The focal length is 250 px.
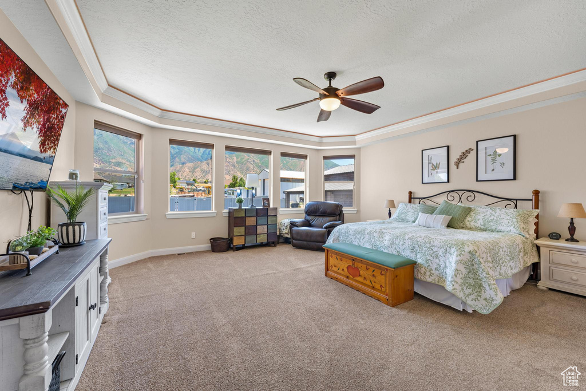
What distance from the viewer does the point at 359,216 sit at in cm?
632

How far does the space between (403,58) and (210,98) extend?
8.84 ft

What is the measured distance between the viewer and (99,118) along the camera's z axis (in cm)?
363

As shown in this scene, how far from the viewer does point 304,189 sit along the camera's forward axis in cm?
661

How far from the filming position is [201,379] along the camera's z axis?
1608 mm

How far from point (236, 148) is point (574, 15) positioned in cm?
504

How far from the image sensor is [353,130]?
5.79 m

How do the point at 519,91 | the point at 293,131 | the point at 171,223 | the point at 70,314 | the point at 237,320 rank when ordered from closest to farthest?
the point at 70,314 < the point at 237,320 < the point at 519,91 < the point at 171,223 < the point at 293,131

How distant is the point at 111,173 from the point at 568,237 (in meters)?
6.57

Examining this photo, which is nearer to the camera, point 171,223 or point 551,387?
point 551,387

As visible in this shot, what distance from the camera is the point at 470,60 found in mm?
2750

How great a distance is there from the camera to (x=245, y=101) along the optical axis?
3961mm

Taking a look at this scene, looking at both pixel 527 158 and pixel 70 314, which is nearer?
pixel 70 314

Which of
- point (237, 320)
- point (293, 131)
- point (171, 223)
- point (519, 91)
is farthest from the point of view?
point (293, 131)

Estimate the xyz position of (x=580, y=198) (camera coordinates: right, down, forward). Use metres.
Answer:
(3.59, 0.04, 3.15)

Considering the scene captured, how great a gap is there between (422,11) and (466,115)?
2.74 meters

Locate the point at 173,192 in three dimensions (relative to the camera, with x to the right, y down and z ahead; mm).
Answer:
(-2351, -56, 4977)

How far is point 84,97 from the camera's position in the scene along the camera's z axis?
3172mm

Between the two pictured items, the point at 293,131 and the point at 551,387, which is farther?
the point at 293,131

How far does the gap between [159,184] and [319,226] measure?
3322 mm

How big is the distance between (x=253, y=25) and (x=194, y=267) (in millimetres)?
3414

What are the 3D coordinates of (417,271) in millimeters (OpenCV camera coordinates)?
(1393, 852, 2826)

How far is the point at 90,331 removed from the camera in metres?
1.83
